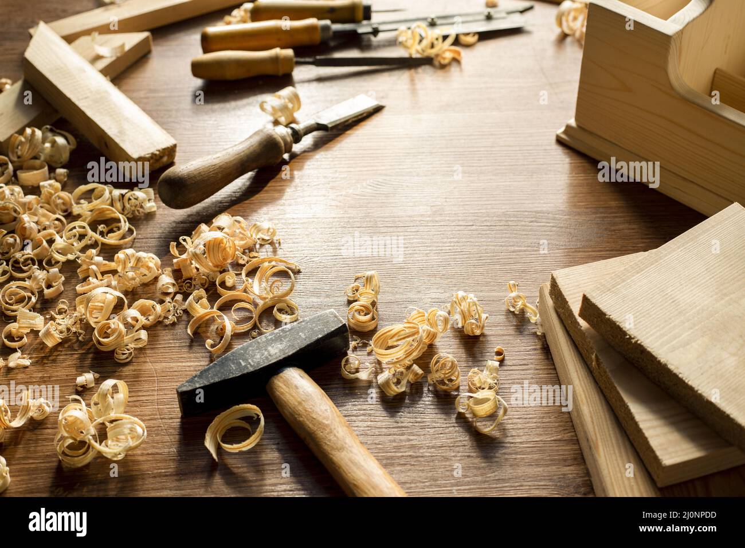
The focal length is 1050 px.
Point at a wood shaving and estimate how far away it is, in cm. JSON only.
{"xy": [94, 417], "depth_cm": 59.8}
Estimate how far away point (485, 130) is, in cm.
81.1
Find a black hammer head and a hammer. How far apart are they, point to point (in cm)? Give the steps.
Black hammer head: at (263, 362), depth ≈ 59.3 cm
Hammer: at (294, 397), depth ≈ 58.6 cm
Difference in the image plane ≈ 2.6 cm
Depth difference = 59.3 - 58.6 = 0.7 cm
Straight-line distance = √(difference in the image plane² + depth difference²) = √(2.6² + 0.7²) = 2.7 cm
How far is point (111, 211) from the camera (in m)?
0.730
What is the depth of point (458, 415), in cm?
59.8
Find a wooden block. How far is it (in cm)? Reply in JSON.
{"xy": [593, 418], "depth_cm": 57.7}
